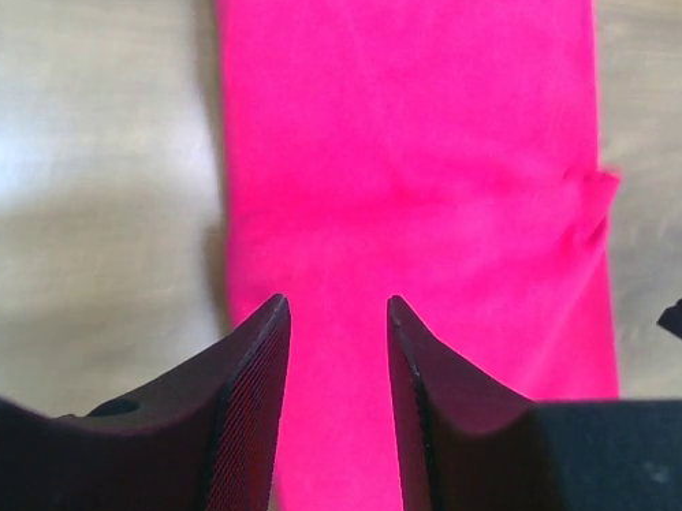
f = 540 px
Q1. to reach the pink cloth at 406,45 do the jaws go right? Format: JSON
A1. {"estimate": true}

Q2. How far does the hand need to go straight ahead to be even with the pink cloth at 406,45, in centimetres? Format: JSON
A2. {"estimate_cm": 16.0}

